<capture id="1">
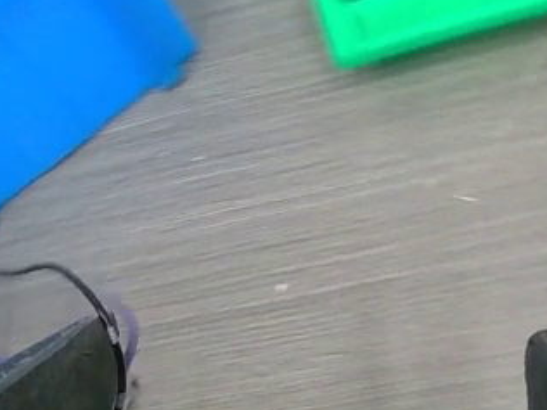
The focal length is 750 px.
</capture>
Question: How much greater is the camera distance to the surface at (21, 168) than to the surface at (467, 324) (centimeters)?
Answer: 10.3

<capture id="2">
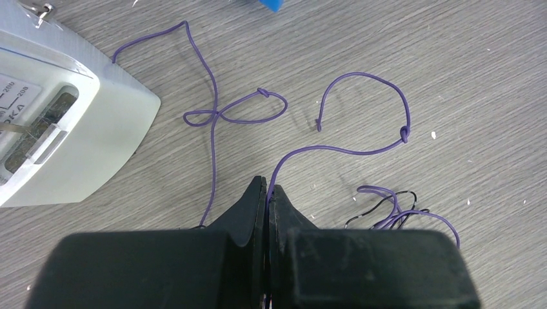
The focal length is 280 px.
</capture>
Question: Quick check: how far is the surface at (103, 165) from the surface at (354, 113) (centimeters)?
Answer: 17.5

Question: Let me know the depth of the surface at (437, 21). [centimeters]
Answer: 21.4

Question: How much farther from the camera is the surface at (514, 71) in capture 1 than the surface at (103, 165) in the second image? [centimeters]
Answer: 18.9

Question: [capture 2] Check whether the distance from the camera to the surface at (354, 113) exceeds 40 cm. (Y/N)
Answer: N

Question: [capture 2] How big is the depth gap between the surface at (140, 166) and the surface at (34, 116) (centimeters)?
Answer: 7.3

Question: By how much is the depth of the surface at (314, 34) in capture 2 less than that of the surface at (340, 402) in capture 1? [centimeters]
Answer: 11.4

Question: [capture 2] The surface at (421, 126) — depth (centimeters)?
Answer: 21.5

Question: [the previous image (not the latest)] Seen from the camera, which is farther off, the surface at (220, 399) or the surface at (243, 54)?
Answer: surface at (243, 54)

